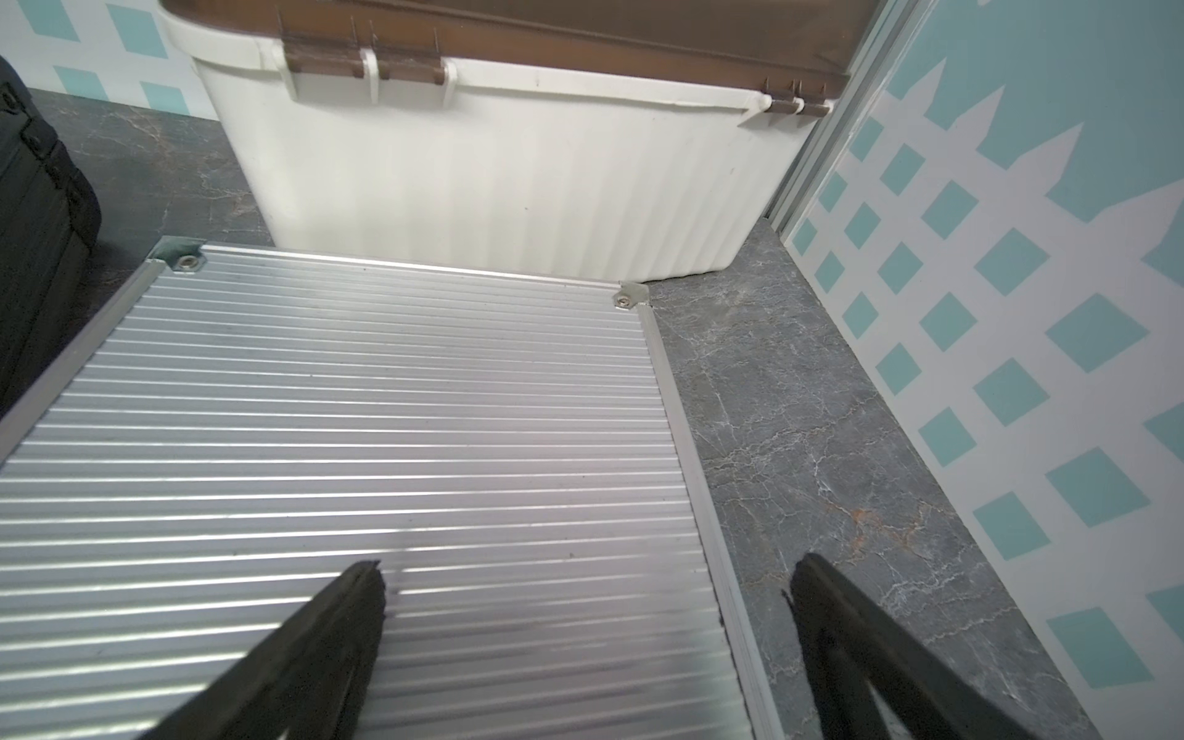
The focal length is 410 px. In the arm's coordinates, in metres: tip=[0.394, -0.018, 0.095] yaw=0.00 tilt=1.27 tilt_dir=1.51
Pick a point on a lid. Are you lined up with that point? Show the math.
Lid: at (758, 44)
Where the gripper would land if lowered vertically: (567, 628)
Offset right in the image ~ 0.078 m
Offset up in the image ~ 0.234 m
Image right, in the arm's axes = (cos(yaw), sin(yaw)) = (cos(0.00), sin(0.00)) = (1.000, 0.000)
Image up, in the arm's axes = (-sin(yaw), cos(yaw)) = (0.000, 1.000)
Move = offset right * image right + offset up * image up = 0.078 * (1.000, 0.000) + 0.234 * (0.000, 1.000) = (0.078, 0.234) m
New position = tip + move = (0.394, -0.018) + (0.078, 0.234) = (0.472, 0.216) m
Distance to move = sqrt(0.078**2 + 0.234**2) = 0.247 m
Lined up (within 0.02 m)? 0.247 >= 0.02, so no
